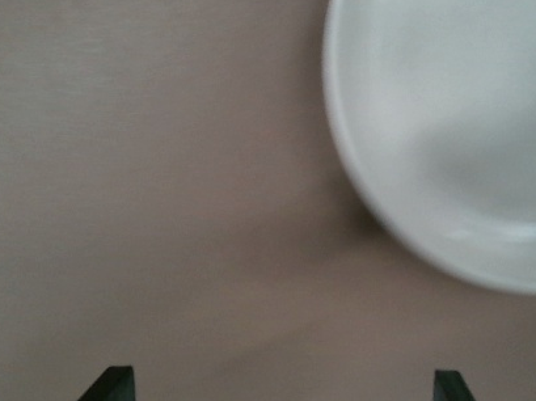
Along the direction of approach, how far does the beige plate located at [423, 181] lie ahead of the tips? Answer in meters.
about 0.067 meters
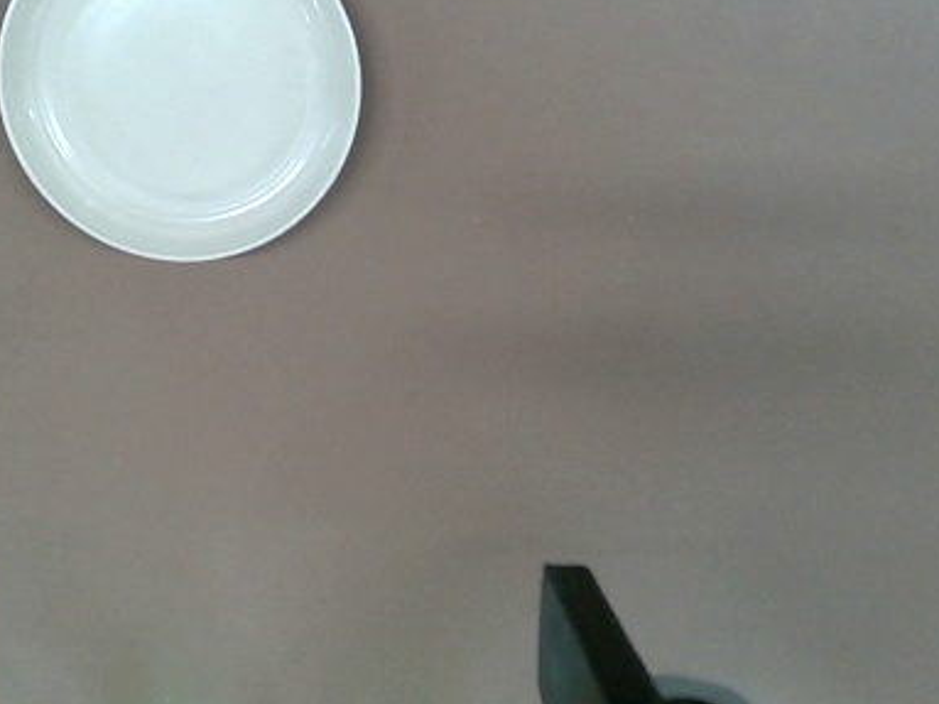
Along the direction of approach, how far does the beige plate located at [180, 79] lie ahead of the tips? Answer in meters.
about 0.388 meters
